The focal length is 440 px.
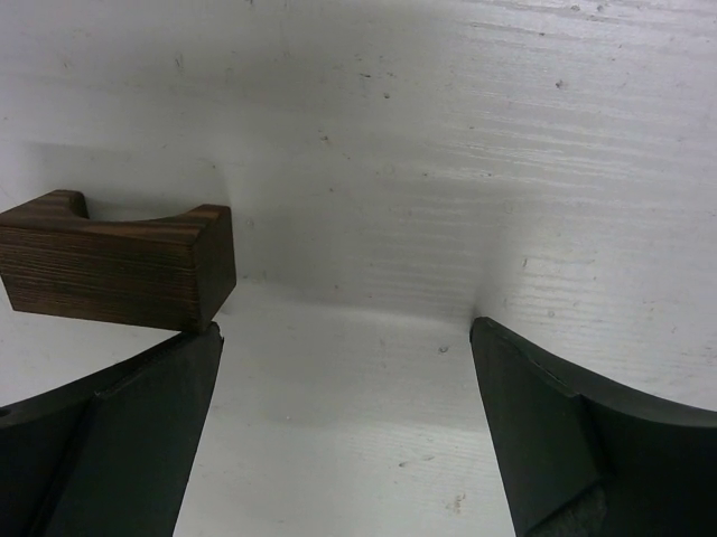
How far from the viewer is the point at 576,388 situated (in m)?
0.084

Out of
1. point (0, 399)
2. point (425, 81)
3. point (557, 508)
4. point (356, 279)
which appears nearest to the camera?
point (557, 508)

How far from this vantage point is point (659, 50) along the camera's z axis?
109 mm

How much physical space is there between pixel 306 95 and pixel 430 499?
176mm

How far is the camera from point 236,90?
0.406ft

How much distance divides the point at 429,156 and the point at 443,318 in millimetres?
56

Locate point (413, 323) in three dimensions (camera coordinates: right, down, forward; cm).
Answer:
(1.9, 1.8, 15.5)

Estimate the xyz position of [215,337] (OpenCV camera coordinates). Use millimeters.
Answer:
(-48, 22, 145)

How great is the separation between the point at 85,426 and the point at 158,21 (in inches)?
4.05

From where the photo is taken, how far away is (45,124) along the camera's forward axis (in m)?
0.134

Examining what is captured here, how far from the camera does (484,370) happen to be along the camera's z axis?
13.4 centimetres

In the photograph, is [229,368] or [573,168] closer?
[573,168]

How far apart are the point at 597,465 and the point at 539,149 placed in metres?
0.086

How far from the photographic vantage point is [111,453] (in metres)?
0.085

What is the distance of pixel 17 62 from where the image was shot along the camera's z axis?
0.413ft

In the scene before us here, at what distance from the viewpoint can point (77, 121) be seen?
0.434 feet

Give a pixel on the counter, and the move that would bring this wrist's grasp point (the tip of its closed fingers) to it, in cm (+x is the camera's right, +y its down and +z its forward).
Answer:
[471, 147], offset (3.6, -5.4, -2.4)

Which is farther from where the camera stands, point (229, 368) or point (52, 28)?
point (229, 368)
